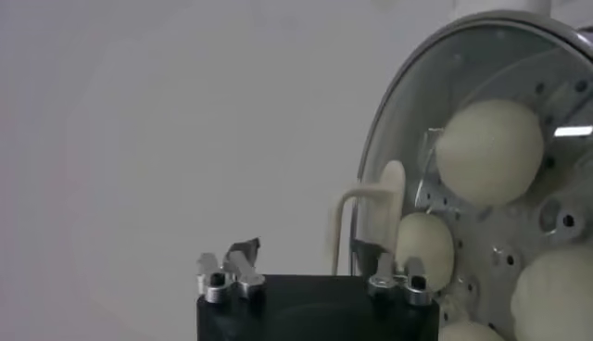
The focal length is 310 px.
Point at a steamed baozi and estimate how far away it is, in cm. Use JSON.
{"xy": [490, 150], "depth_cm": 25.5}
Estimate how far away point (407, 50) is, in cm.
52.9
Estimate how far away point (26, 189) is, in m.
0.496
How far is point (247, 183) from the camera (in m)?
0.534
